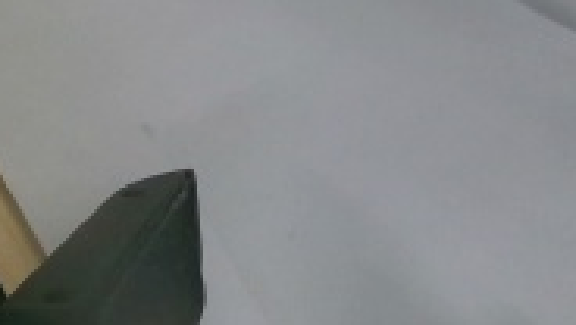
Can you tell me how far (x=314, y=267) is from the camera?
0.504 feet

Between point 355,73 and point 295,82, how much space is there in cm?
1.7

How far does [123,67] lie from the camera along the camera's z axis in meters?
0.209

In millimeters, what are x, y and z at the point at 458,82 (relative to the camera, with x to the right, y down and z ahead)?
(45, -21, 177)

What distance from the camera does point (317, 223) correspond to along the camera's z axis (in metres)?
0.160

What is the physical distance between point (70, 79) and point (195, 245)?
4.79 inches

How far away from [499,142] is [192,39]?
99 mm

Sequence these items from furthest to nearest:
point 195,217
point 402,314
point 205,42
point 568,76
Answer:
1. point 205,42
2. point 568,76
3. point 402,314
4. point 195,217

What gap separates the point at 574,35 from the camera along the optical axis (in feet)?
0.584

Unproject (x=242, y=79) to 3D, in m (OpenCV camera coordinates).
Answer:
(-0.012, -0.023, 0.195)

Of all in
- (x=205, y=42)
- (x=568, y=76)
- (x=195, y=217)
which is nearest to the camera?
(x=195, y=217)

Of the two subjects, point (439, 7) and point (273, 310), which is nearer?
point (273, 310)

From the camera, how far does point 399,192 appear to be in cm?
16.0

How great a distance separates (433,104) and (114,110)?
0.089 meters

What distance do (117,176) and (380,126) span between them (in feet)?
0.227

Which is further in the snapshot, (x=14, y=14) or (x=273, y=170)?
(x=14, y=14)

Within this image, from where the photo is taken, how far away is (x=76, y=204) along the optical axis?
0.588 feet

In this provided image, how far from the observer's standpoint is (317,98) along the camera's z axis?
18.5 cm

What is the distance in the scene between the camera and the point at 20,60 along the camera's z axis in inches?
8.72

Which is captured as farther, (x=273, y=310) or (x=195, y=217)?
(x=273, y=310)

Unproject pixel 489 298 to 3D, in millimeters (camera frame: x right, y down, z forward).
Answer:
(43, 29, 139)

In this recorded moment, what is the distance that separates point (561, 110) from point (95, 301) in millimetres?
129

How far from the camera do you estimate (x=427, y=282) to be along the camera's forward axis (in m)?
0.144
